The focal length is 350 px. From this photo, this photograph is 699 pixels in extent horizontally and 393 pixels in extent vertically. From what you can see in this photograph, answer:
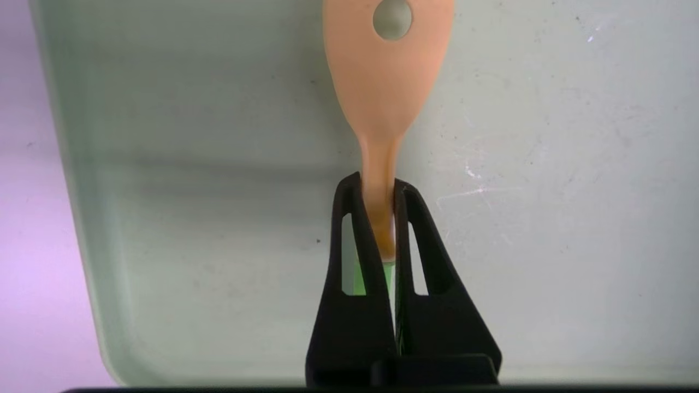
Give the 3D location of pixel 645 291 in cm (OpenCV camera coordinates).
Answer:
(14.9, 4.7, 17.5)

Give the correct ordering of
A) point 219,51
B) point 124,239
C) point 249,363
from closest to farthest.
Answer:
point 219,51, point 124,239, point 249,363

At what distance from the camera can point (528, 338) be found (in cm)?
18.0

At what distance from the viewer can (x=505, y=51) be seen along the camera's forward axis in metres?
0.128

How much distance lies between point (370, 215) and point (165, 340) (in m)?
0.115

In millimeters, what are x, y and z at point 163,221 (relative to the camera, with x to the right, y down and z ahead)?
(-74, 9, 141)

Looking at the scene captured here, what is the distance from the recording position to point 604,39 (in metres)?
0.129

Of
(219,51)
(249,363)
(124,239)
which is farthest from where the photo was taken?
(249,363)

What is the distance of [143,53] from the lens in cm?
11.8

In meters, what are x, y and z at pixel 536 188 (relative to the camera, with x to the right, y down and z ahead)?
(0.080, -0.005, 0.149)

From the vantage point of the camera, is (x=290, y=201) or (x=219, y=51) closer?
(x=219, y=51)

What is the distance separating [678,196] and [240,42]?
0.643 ft

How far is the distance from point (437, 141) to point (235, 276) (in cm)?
10.2

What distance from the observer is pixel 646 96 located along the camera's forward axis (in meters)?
0.139

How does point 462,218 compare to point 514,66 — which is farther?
point 462,218

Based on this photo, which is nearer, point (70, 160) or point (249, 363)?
point (70, 160)

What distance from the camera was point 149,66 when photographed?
0.120 m

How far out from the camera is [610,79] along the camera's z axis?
0.443 feet

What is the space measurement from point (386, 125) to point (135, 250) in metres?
0.114

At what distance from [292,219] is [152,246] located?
0.059 metres

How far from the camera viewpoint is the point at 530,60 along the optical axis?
0.130 meters

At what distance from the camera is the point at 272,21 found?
0.118 meters

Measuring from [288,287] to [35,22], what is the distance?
0.427 ft
